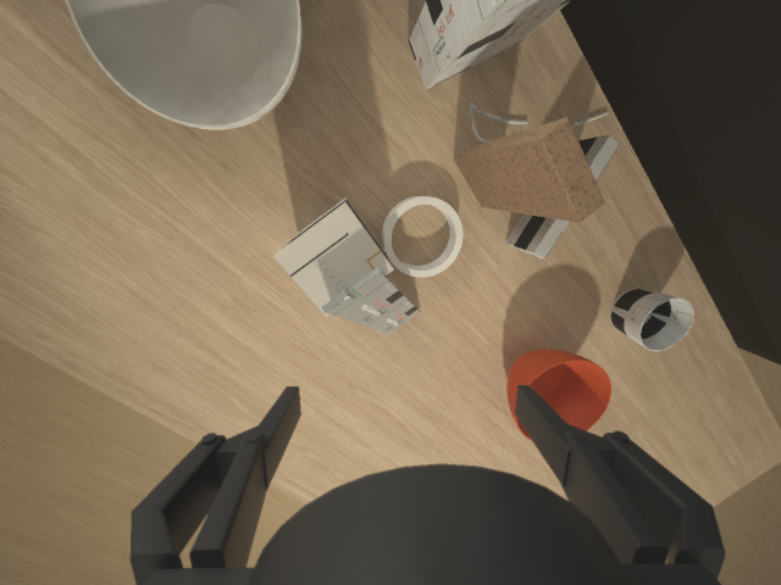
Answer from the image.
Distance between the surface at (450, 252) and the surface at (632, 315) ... 0.268 m
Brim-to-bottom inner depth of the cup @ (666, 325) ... 0.048 m
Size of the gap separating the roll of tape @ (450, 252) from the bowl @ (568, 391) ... 0.173 m
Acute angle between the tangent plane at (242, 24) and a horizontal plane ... 1°
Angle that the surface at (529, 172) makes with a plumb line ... 0°
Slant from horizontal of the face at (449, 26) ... 90°
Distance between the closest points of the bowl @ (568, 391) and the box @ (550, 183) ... 0.203 m
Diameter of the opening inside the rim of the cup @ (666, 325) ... 0.073 m
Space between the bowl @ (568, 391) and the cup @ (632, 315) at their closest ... 0.065 m
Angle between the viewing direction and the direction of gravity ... 21°
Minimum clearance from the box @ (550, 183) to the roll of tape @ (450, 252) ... 0.034 m
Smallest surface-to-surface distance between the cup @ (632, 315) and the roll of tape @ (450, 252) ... 0.259 m
